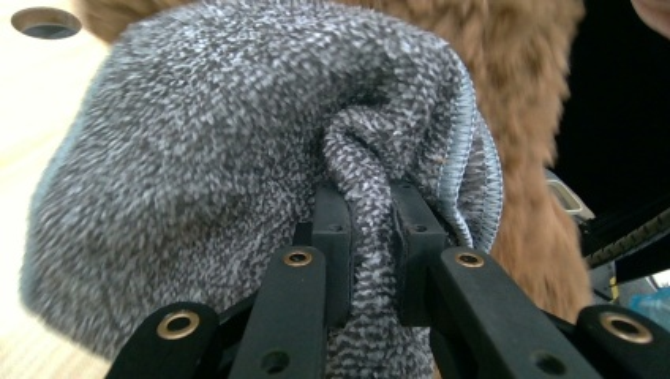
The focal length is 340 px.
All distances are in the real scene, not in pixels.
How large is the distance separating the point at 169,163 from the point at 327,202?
4.5 cm

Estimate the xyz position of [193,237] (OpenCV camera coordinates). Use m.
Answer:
(-0.040, 0.014, 0.097)

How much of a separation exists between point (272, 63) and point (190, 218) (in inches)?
1.90

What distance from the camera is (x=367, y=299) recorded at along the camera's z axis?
8.1cm

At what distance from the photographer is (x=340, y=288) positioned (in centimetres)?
7.8

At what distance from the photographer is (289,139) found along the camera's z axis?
96mm

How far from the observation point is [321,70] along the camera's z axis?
9.1cm

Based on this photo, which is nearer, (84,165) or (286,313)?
(286,313)

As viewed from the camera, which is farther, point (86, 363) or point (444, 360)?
point (86, 363)

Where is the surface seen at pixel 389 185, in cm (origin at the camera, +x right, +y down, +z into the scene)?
(1.5, -0.1, 9.4)

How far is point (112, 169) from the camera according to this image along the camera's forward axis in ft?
0.302

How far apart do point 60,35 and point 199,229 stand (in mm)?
328

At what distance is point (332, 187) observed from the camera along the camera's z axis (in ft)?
0.319

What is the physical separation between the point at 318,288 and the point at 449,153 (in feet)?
0.182

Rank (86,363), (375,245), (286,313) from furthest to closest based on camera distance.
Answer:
1. (86,363)
2. (375,245)
3. (286,313)

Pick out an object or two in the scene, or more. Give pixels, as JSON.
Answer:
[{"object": "grey knitted cloth", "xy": [220, 158]}]

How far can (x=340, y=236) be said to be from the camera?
3.00 inches

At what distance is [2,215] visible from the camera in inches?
7.99
